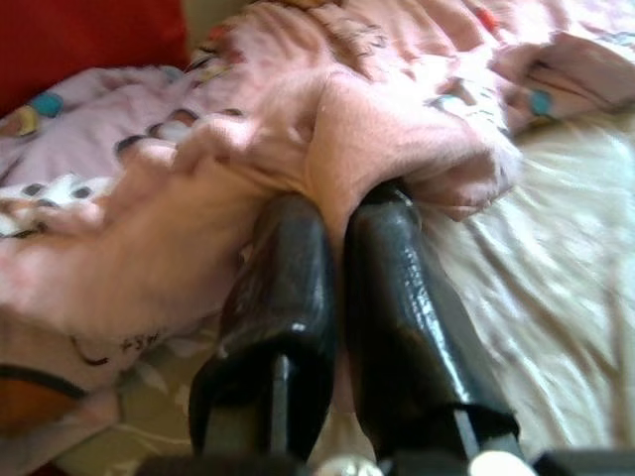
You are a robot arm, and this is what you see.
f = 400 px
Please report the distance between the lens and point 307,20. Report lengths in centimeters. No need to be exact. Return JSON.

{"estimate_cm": 69}

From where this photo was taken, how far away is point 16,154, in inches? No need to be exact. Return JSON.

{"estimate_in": 17}

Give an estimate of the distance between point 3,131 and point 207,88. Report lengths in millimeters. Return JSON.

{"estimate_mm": 258}

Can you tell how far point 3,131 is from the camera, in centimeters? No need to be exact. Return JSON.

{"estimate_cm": 44}

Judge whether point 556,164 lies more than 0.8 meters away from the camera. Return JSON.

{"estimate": false}

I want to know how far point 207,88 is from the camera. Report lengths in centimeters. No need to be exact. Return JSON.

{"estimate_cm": 58}

